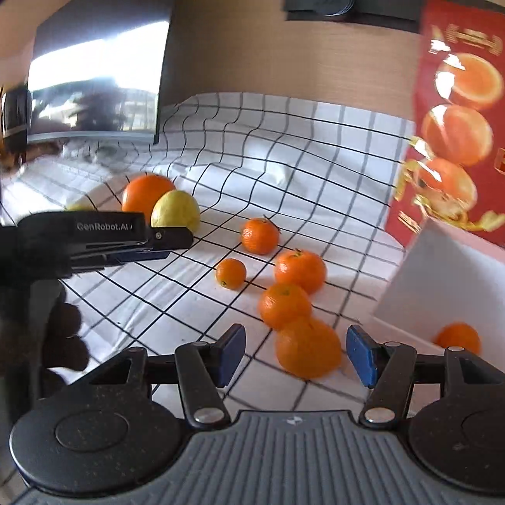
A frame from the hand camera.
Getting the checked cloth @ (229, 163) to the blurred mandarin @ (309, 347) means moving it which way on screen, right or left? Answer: right
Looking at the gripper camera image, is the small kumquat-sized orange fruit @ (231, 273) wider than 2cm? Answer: Yes.
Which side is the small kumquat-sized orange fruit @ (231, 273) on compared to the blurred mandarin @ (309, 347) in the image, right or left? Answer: left
